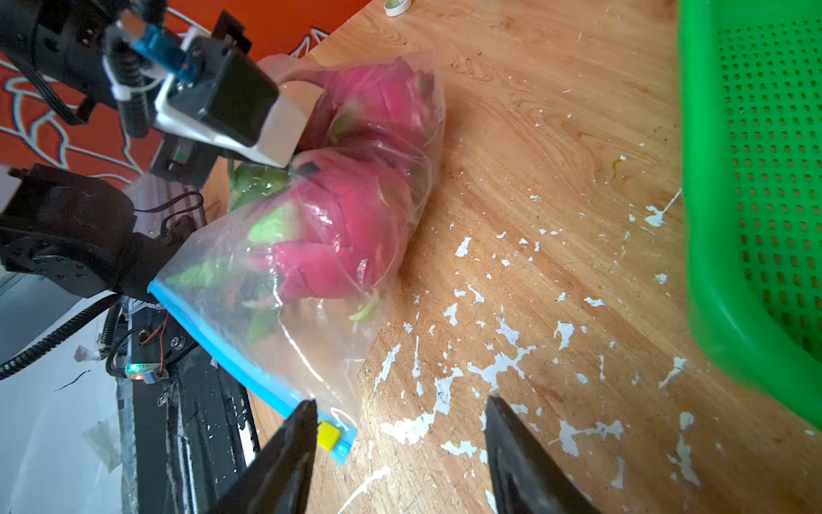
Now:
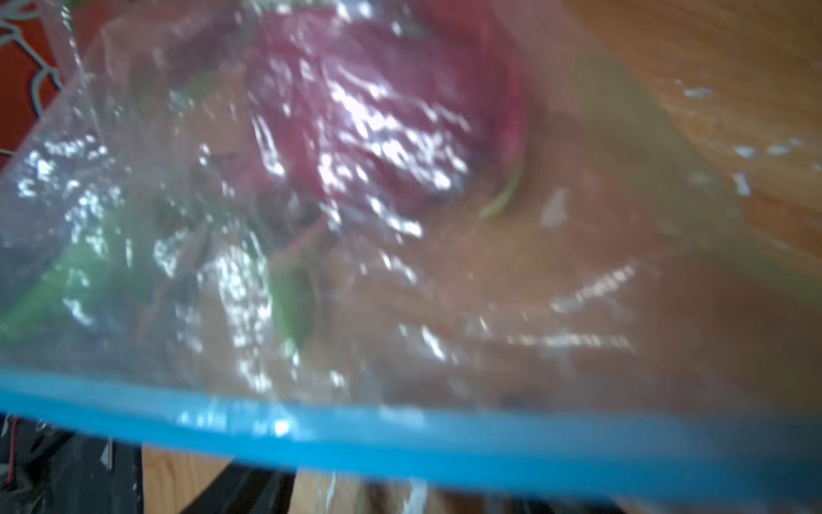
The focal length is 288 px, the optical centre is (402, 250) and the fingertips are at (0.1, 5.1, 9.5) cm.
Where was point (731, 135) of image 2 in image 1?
[540, 223]
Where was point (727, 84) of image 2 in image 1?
[547, 195]
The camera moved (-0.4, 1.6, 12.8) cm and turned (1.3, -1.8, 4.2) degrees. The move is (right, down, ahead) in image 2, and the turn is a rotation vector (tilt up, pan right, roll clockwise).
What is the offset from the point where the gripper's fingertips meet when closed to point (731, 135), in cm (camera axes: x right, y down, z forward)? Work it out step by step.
Same point in image 1: (540, 223)
Lens distortion: small
With the camera's turn undone = (540, 223) rotated by (-1.3, 1.8, -4.2) degrees = (549, 219)
Disparity in x = 549 - 731 = -182 px
Pixels from centre = 549 - 402 = 147 px
Depth = (focal length * move right - pixels from centre * move ahead) / disparity = (288 * (-0.4) - 147 * 12.8) / (-182) = (-115.2 - 1881.6) / (-182) = -1996.8 / (-182) = 11.0 cm
Right of the camera ~ 12.6 cm
Down from the camera ~ -4.1 cm
Offset = (right, down, depth) - fingertips = (12.6, -4.1, 11.0) - (0.1, 5.1, 9.5) = (12.5, -9.2, 1.5) cm
Is that point where the fingertips would close? no
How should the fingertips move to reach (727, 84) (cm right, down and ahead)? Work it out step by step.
Same point in image 1: (547, 195)
Lens distortion: small
With the camera's turn undone = (547, 195) rotated by (-1.3, 1.8, -4.2) degrees = (554, 190)
Disparity in x = 554 - 727 = -173 px
Pixels from centre = 554 - 402 = 152 px
Depth = (focal length * move right - pixels from centre * move ahead) / disparity = (288 * (-0.4) - 152 * 12.8) / (-173) = (-115.2 - 1945.6) / (-173) = -2060.8 / (-173) = 11.9 cm
Right of the camera ~ 13.5 cm
Down from the camera ~ -6.4 cm
Offset = (right, down, depth) - fingertips = (13.5, -6.4, 11.9) - (0.1, 5.1, 9.5) = (13.4, -11.5, 2.4) cm
Is that point where the fingertips would close? no
